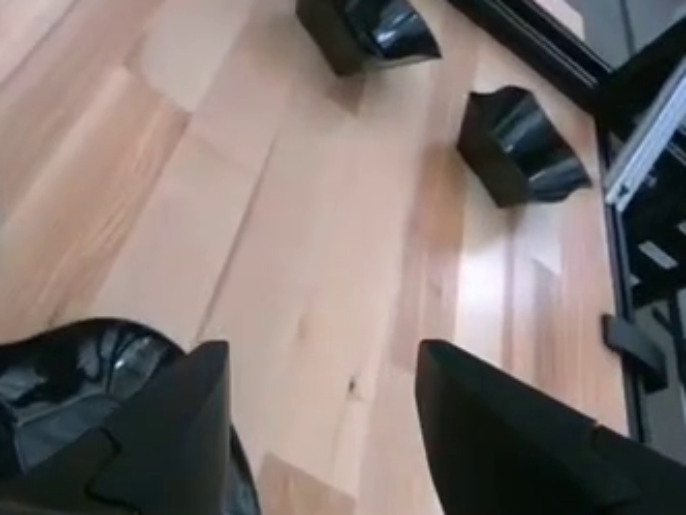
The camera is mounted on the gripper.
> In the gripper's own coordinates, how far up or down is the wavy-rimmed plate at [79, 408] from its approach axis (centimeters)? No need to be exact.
Down 6 cm.
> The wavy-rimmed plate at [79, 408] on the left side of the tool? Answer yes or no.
Yes.
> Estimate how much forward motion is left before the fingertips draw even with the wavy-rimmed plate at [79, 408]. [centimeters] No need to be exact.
9 cm.
